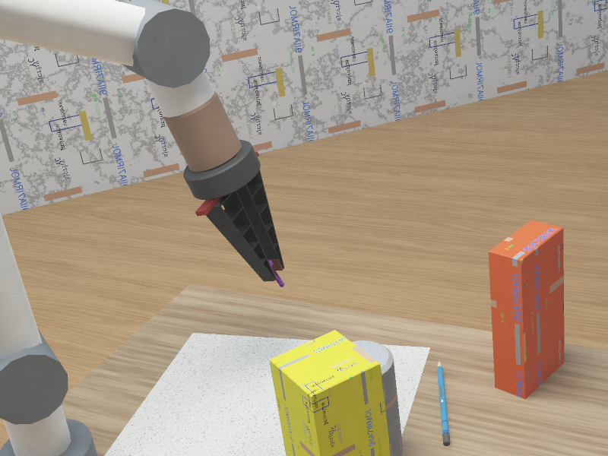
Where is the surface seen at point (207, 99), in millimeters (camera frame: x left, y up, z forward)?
(98, 130, 939)

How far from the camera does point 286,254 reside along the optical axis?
294.6 cm

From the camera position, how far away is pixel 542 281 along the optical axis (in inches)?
37.96

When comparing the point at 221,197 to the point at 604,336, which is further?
the point at 604,336

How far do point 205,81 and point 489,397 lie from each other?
45.6cm

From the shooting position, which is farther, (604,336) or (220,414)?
(604,336)

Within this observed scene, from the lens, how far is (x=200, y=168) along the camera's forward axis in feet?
3.160

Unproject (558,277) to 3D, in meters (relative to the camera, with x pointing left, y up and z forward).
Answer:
(-0.273, -0.053, 0.990)

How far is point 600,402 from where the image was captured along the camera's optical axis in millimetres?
977

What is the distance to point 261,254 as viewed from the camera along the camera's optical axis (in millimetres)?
1029

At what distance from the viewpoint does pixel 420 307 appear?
2560 mm

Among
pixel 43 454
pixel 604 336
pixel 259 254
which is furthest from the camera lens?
pixel 604 336

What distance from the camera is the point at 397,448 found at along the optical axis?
0.918 metres

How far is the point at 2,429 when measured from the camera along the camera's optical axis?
230.3 centimetres

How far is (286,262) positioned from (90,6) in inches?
81.79

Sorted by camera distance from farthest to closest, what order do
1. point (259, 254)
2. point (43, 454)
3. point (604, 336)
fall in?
point (604, 336)
point (259, 254)
point (43, 454)

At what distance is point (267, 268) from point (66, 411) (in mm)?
298

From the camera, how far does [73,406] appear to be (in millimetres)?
1096

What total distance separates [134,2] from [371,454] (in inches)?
19.69

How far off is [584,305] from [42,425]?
182.9 cm

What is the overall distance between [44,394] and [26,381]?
0.024 meters

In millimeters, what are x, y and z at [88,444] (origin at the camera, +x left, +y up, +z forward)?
(227, -228, 973)
